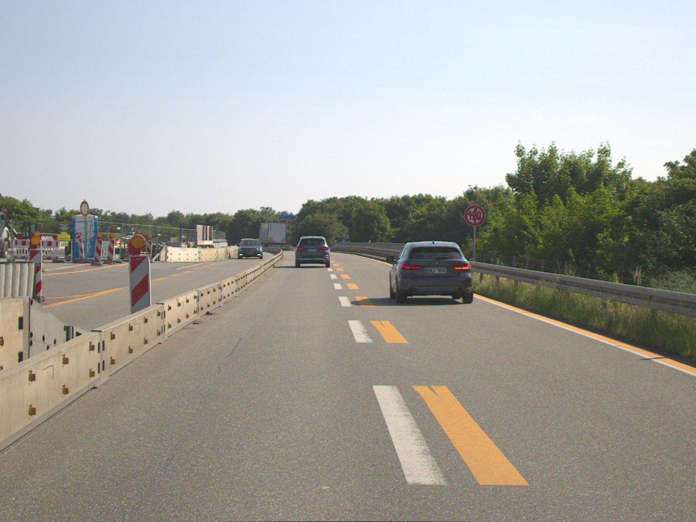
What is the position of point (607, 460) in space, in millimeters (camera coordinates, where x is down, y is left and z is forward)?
(1384, -1818, 10447)

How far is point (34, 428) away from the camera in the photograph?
11.0 metres

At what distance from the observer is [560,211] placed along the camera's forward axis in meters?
65.4

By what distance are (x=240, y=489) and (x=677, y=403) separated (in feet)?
20.1

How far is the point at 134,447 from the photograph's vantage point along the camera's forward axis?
10.8m

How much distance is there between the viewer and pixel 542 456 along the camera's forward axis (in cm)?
1053

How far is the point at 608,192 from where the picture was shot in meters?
68.4

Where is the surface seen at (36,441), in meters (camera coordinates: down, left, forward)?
(1.32, 2.29, 10.95)

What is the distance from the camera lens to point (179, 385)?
592 inches

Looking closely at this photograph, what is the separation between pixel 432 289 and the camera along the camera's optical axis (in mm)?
33282

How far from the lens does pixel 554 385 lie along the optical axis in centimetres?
1552

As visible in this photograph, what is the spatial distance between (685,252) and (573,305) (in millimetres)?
9015

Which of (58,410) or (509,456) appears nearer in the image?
(509,456)

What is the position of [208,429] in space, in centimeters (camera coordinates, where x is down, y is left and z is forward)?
(131, 109, 1165)

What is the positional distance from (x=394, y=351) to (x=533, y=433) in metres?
8.03

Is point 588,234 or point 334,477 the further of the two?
point 588,234

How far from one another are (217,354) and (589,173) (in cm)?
5189

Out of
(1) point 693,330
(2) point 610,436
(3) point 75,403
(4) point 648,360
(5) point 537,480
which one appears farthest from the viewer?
(1) point 693,330

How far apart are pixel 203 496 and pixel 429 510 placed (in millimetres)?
1363

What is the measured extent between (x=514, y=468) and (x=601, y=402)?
416 centimetres

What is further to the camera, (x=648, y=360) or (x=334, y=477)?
(x=648, y=360)

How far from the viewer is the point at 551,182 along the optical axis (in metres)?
69.6

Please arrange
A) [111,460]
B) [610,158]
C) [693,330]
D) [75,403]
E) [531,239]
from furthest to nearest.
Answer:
[610,158], [531,239], [693,330], [75,403], [111,460]
